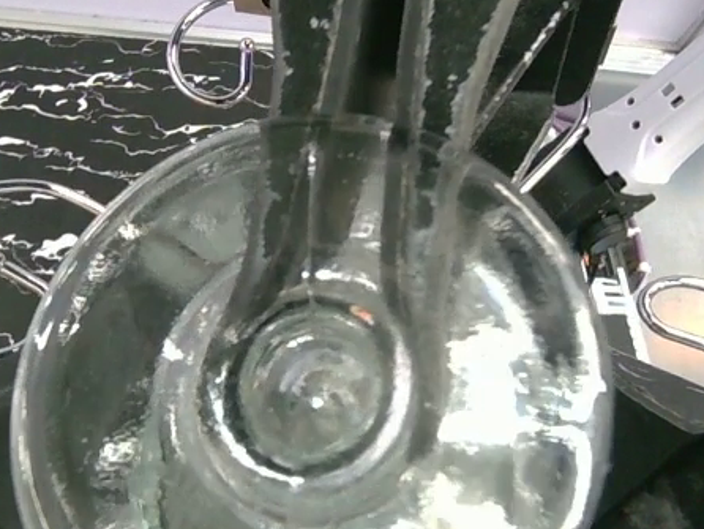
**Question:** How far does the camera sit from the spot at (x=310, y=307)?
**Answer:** 66 millimetres

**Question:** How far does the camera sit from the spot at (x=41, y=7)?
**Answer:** 691 millimetres

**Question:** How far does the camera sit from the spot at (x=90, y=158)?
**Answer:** 568 millimetres

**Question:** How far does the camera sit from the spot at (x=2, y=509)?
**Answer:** 83 millimetres

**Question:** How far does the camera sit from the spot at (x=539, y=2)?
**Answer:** 100 millimetres

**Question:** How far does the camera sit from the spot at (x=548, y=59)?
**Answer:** 111 millimetres

